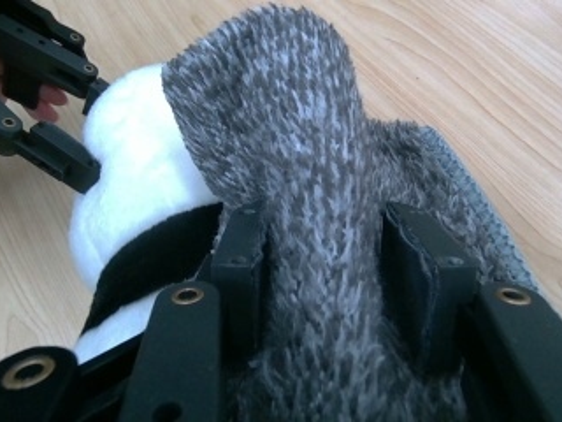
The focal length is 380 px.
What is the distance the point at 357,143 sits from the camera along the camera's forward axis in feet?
0.305

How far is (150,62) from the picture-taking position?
1.059 ft

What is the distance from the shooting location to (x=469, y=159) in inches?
9.68

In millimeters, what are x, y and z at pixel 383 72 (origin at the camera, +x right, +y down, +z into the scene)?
(78, -104, 285)

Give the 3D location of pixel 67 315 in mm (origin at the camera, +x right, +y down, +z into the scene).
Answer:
(-132, 65, 240)

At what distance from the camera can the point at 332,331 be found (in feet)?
0.238

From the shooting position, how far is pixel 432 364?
7.5 centimetres

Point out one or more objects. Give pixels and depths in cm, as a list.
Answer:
- grey furry cloth (311, 176): 8.9 cm

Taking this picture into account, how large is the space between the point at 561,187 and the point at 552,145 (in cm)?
3.1

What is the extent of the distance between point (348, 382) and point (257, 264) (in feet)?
0.090

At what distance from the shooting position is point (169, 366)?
0.175 ft

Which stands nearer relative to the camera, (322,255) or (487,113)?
(322,255)

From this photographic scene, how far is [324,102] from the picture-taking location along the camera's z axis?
0.315 ft

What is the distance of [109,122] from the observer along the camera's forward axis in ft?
0.601

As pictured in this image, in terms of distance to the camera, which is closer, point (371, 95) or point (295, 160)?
point (295, 160)

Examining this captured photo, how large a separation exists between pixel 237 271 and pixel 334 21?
298 millimetres

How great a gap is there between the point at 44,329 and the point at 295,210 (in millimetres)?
225

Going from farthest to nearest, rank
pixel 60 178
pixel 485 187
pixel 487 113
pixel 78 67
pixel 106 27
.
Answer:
pixel 106 27 → pixel 487 113 → pixel 485 187 → pixel 78 67 → pixel 60 178
